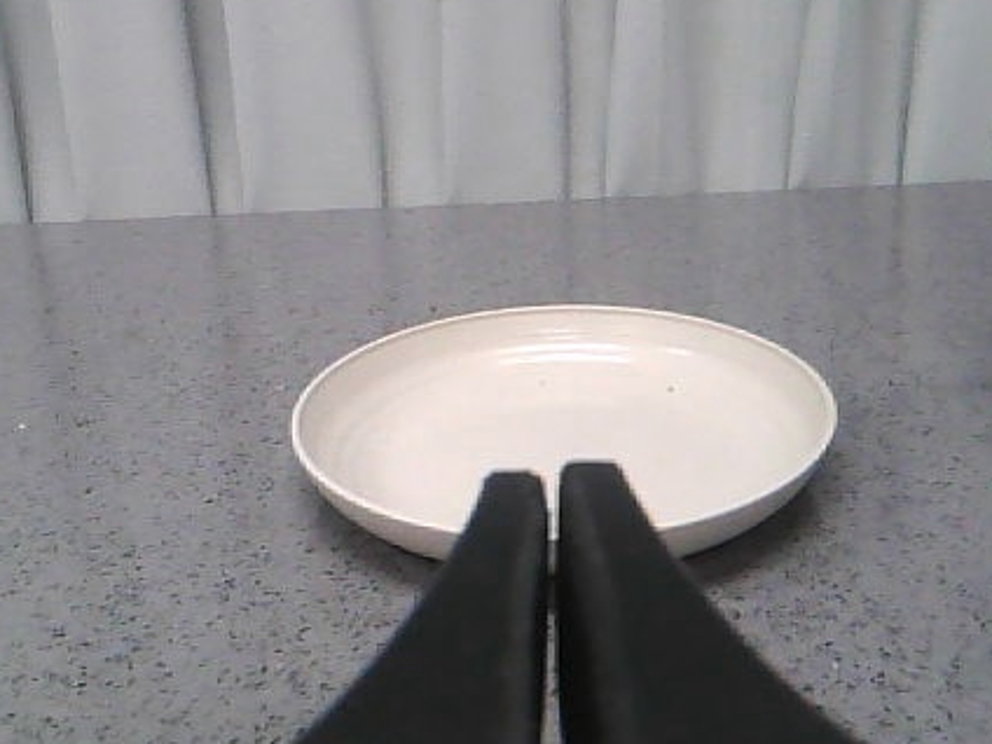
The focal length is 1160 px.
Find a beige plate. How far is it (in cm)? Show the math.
Location: (717, 424)
Edge pixels: (293, 433), (833, 428)
Apparent span = √((833 - 293)² + (433 - 428)²) = 540 px
Physical span ≈ 19.0 cm
Depth = focal length × physical span / apparent span = 1160 × 19.0 / 540 = 40.8 cm
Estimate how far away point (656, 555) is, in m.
0.10
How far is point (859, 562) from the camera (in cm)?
37.2
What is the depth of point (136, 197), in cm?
81.0
